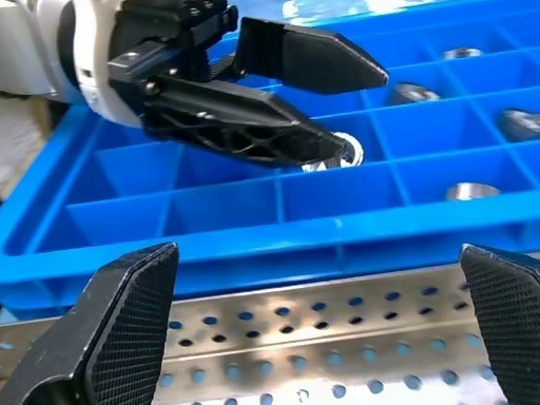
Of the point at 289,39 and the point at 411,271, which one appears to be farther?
the point at 289,39

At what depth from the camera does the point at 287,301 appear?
0.158 m

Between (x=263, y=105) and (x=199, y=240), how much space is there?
0.055m

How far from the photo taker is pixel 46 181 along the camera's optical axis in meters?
0.202

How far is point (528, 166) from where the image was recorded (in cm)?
18.8

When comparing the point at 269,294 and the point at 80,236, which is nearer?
the point at 269,294

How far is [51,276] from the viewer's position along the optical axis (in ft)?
0.502

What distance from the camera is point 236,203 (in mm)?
205

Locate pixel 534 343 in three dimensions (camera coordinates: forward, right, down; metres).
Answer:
(0.072, 0.047, 0.025)

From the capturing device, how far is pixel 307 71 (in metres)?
0.195

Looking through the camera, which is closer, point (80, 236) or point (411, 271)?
point (411, 271)

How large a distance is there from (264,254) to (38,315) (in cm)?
10.1

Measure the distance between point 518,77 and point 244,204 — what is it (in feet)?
0.620

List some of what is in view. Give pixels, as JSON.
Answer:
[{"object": "roller", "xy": [357, 150]}]

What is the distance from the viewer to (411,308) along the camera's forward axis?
16.6cm

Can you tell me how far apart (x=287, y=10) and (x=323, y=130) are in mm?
420

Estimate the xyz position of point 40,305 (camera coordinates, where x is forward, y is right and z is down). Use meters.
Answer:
(0.165, -0.093, 0.042)

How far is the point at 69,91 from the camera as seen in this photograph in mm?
188
